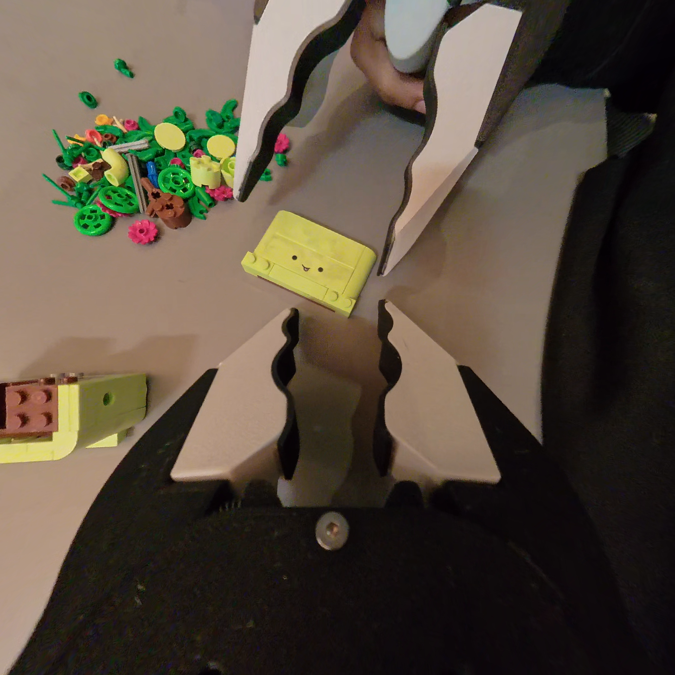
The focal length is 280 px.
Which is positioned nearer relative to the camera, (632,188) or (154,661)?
(154,661)

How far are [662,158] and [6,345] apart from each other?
0.346 meters

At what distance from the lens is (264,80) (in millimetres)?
116

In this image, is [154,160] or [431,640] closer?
[431,640]

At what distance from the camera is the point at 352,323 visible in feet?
0.519

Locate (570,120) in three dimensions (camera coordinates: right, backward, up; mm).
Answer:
(169, -206, 158)

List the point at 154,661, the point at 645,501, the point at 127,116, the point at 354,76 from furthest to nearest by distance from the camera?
the point at 354,76, the point at 127,116, the point at 645,501, the point at 154,661

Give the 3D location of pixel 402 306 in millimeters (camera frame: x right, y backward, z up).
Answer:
(37, -163, 18)

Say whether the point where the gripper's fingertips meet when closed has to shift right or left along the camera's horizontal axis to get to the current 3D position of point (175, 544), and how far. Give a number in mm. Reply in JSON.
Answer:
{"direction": "left", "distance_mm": 28}

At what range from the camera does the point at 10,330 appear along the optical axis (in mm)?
143

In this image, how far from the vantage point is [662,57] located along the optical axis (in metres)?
0.191

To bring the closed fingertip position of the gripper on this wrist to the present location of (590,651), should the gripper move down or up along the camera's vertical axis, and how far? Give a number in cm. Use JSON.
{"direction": "down", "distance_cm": 5.7}

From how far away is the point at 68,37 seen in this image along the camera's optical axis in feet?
0.623

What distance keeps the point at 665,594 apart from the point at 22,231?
333 millimetres

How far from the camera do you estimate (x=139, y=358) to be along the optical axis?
145 mm

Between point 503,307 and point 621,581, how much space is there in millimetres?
127

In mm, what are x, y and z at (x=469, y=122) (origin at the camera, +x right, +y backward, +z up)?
(52, -112, 85)

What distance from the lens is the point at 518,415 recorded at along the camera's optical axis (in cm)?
15.3

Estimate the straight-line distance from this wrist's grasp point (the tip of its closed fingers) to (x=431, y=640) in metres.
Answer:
0.127

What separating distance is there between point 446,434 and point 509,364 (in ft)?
0.366

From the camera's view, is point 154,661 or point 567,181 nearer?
point 154,661

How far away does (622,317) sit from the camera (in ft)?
0.454

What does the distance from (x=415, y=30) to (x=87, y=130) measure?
186mm

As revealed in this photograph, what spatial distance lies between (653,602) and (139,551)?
6.73 inches

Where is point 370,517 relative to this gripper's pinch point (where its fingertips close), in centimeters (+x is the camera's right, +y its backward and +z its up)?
(0.6, 10.1, -4.7)

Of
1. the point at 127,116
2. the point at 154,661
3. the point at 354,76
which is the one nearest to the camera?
the point at 154,661

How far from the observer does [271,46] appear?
112mm
